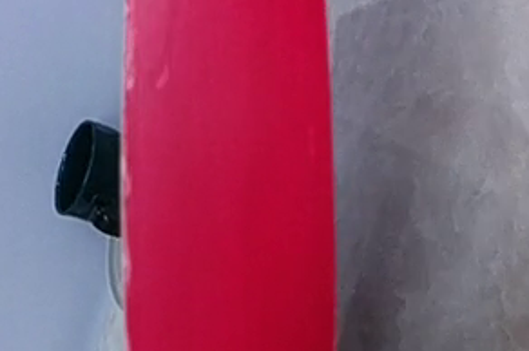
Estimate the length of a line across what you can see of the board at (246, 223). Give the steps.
Actual size ≈ 2.5 cm
Endpoints: (124, 226), (333, 221)
Size in the image = √((333 - 124)² + (226 - 221)²) = 209 px
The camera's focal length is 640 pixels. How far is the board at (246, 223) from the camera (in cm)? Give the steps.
Distance = focal length × actual size / size in the image = 640 × 2.5 / 209 = 7.7 cm
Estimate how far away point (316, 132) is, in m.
0.079
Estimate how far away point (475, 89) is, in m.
0.326
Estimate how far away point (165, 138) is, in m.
0.079
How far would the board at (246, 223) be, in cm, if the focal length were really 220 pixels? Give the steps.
Distance = focal length × actual size / size in the image = 220 × 2.5 / 209 = 2.6 cm
